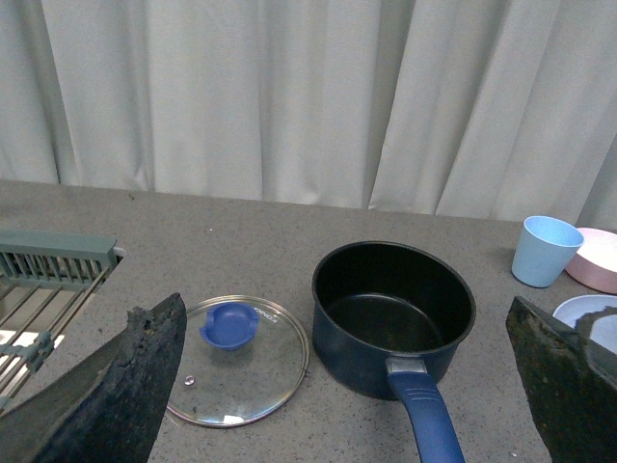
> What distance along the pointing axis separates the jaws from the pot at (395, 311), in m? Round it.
About 0.30 metres
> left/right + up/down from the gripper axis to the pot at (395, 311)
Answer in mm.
101 millimetres right / 257 millimetres down
